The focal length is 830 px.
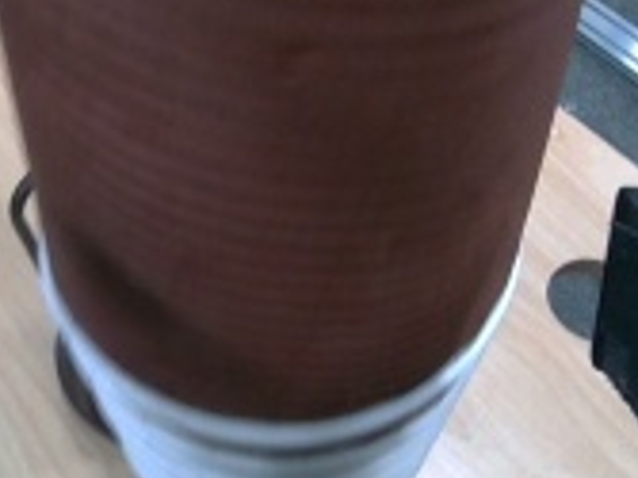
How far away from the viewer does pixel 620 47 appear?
4.924ft

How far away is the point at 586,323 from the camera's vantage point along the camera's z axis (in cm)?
45.4

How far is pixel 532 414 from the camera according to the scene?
426mm

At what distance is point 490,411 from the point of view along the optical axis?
0.426 metres

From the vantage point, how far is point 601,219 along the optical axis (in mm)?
489

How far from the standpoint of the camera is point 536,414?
427 millimetres

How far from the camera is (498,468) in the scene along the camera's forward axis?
411 millimetres

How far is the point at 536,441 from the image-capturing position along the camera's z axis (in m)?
0.420

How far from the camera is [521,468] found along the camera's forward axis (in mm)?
412
